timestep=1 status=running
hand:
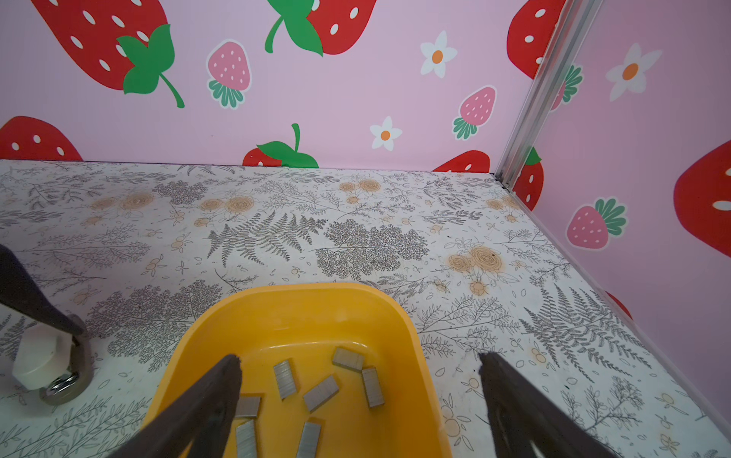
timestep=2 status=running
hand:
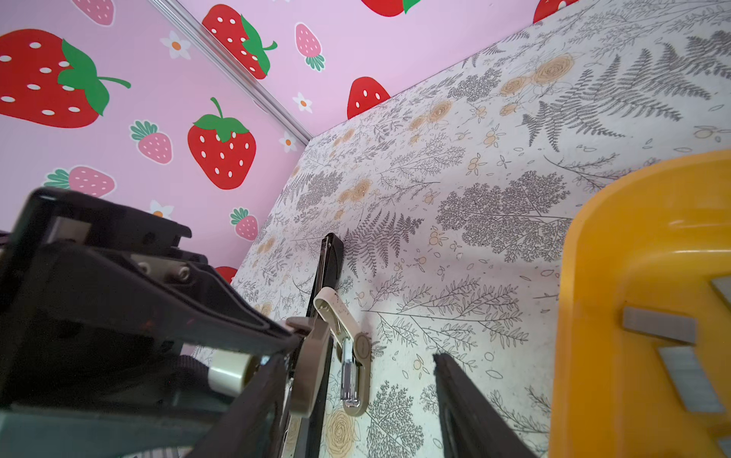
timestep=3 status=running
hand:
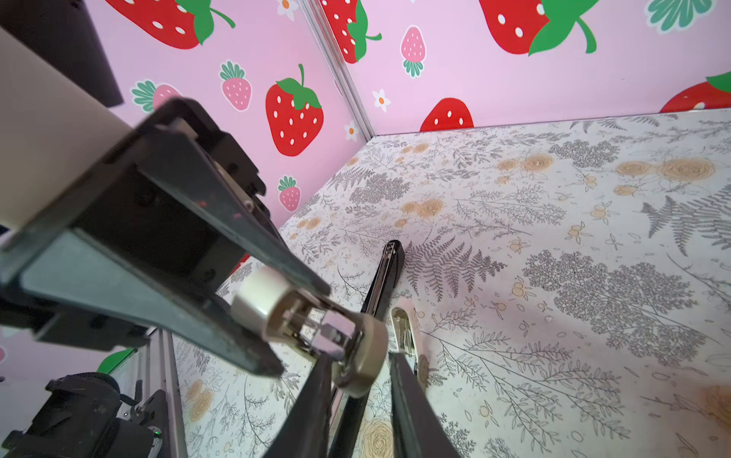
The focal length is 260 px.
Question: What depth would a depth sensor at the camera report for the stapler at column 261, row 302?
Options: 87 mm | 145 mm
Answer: 87 mm

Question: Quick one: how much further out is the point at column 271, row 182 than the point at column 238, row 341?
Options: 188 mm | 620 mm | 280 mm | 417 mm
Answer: 620 mm

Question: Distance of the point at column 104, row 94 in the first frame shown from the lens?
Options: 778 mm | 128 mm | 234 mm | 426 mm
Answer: 426 mm

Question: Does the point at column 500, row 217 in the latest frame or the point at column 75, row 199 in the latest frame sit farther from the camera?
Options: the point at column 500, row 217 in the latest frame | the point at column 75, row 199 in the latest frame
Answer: the point at column 500, row 217 in the latest frame

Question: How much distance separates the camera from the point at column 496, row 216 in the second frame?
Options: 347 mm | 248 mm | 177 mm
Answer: 248 mm

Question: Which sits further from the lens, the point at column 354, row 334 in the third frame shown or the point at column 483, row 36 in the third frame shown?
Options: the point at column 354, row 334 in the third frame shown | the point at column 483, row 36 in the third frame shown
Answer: the point at column 483, row 36 in the third frame shown

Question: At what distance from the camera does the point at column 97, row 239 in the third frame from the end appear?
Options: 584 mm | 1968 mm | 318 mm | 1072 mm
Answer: 318 mm

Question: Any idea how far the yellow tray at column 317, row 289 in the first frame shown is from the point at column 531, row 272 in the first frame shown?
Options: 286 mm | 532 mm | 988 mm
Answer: 286 mm

